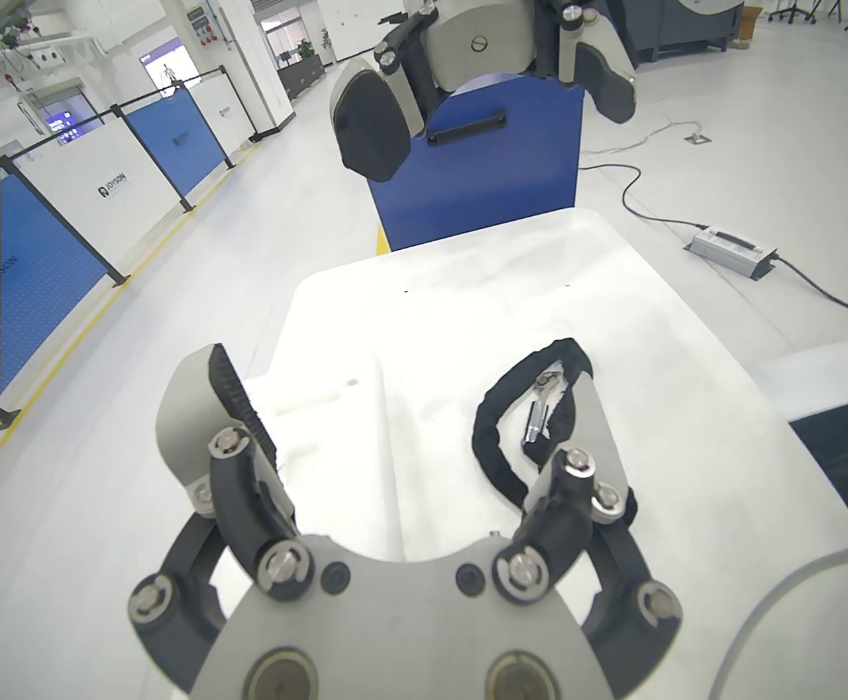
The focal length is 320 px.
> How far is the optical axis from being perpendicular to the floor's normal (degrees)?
46 deg.
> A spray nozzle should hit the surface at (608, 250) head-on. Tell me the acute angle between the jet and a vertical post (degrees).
0 deg.
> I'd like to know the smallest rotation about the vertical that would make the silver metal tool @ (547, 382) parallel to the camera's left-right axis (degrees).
61 deg.
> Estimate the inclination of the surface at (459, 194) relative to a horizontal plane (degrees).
88 deg.
